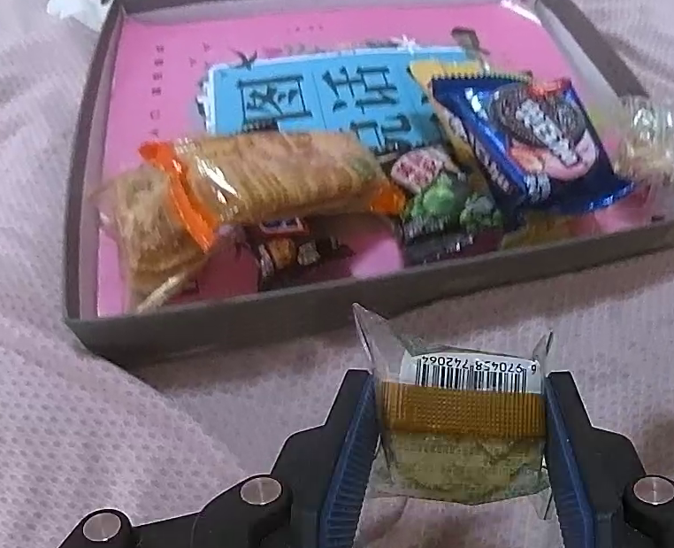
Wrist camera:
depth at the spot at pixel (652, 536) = 6.2 cm
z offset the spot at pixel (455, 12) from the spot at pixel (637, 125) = 10.1 cm
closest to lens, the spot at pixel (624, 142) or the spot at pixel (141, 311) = the spot at pixel (141, 311)
